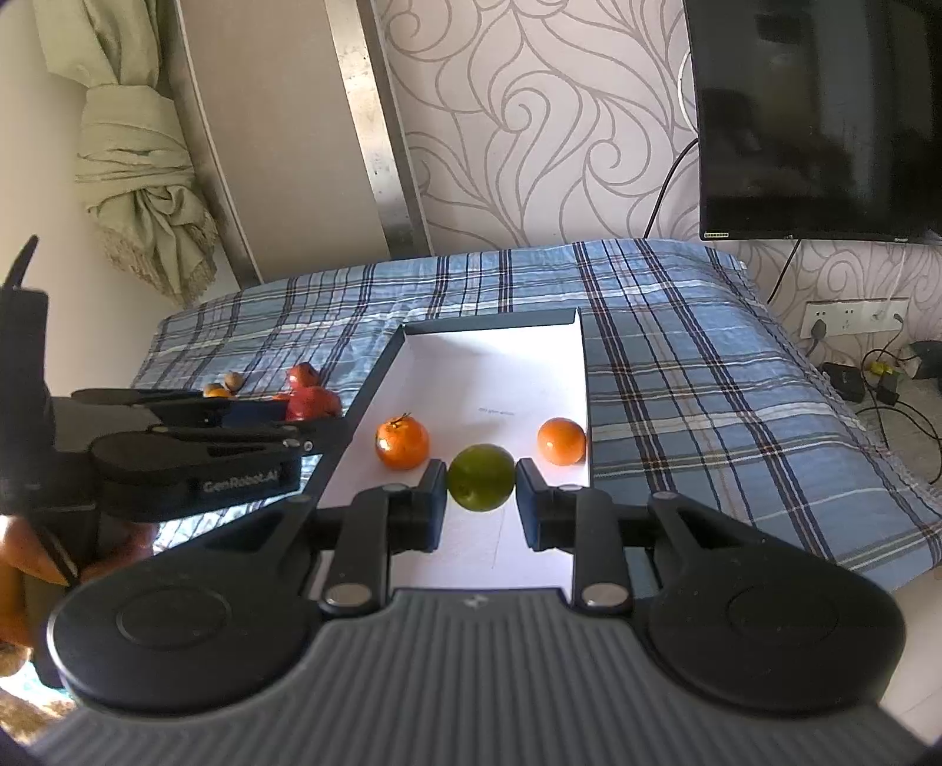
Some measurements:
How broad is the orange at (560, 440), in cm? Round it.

3 centimeters.

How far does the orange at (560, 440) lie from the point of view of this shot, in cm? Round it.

27 centimeters.

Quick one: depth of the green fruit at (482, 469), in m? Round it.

0.14 meters.

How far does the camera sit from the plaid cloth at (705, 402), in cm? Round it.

31 centimeters.

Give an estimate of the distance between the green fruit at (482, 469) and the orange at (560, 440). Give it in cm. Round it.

14 centimeters.

